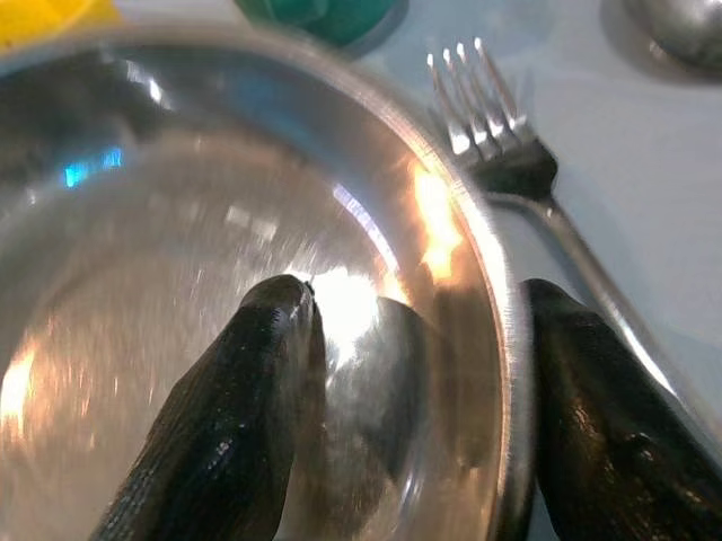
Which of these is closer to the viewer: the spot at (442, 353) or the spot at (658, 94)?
the spot at (442, 353)
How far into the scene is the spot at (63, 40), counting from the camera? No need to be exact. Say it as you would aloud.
twelve centimetres
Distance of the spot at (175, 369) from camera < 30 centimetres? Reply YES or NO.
YES
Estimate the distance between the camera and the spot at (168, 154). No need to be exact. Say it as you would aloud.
thirteen centimetres
